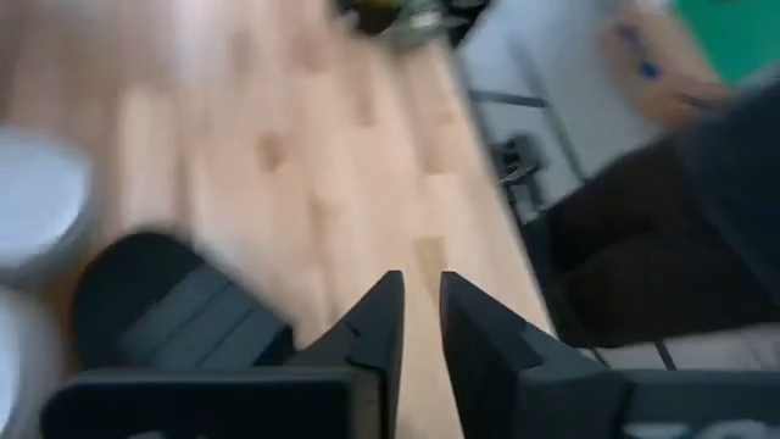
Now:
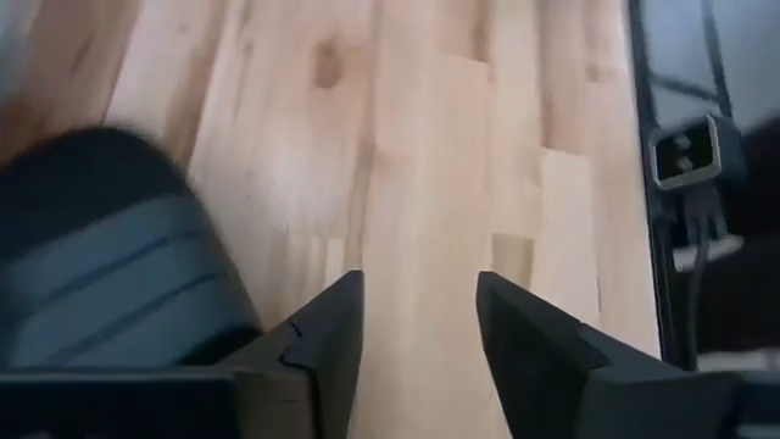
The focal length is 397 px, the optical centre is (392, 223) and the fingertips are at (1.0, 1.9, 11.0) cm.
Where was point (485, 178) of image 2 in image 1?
[395, 205]
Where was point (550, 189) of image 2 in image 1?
[437, 201]
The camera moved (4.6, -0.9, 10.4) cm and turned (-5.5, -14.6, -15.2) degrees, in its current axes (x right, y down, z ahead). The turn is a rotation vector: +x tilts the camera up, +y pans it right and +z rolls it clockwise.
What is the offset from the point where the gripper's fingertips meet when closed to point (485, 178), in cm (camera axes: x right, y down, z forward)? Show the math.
Match in image 1: (395, 205)
Lens distortion: small
Without the rotation = (395, 205) rotated by (5.5, 14.6, 15.2) degrees = (508, 181)
Parallax in x = 508 − 485 = 23 px
Pixels from centre = 508 − 392 = 116 px
Depth = (focal length × move right − pixels from centre × move ahead) ÷ parallax = (397 × 4.6 − 116 × 10.4) ÷ 23 = (1826.2 − 1206.4) ÷ 23 = 619.8 ÷ 23 = 26.9 cm
Right of the camera = (x − centre x) × depth ÷ focal length = (485 − 392) × 26.9 ÷ 397 = 6.3 cm
Down from the camera = (y − centre y) × depth ÷ focal length = (178 − 223) × 26.9 ÷ 397 = -3.0 cm
From the fingertips = (right, down, depth) − fingertips = (6.3, -3.0, 26.9) − (1.0, 1.9, 11.0) = (5.3, -4.9, 15.9) cm
Is that point where the fingertips would close? no
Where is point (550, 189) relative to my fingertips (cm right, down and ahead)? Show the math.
Match in image 1: (437, 201)
Lens distortion: small
Without the rotation = (437, 201) rotated by (5.5, 14.6, 15.2) degrees = (555, 188)
Parallax in x = 555 − 550 = 5 px, too small to triangulate
Depth ≈ 28.2 cm
Right of the camera = (x − centre x) × depth ÷ focal length = (550 − 392) × 28.2 ÷ 397 = 11.2 cm
Down from the camera = (y − centre y) × depth ÷ focal length = (189 − 223) × 28.2 ÷ 397 = -2.4 cm
From the fingertips = (right, down, depth) − fingertips = (11.2, -2.4, 28.2) − (1.0, 1.9, 11.0) = (10.2, -4.3, 17.2) cm
Is that point where the fingertips would close? no
